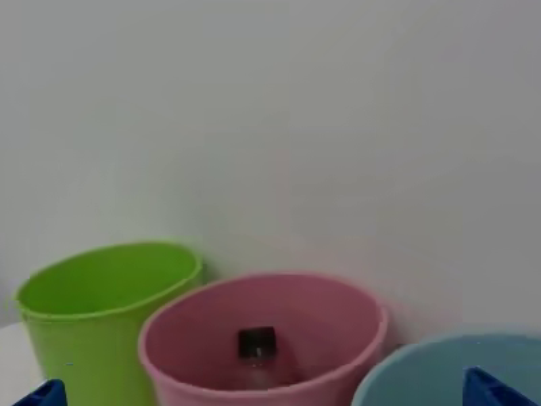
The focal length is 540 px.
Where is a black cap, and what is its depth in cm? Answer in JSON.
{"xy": [261, 341], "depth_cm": 43.4}
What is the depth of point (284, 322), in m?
0.438
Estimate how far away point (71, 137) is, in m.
0.615
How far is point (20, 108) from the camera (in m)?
0.670
